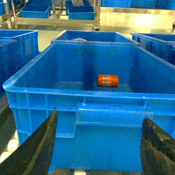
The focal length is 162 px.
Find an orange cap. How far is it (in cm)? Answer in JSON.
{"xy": [108, 80], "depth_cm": 59.4}
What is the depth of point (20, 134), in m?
0.256
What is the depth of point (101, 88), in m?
0.595
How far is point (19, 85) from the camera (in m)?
0.261
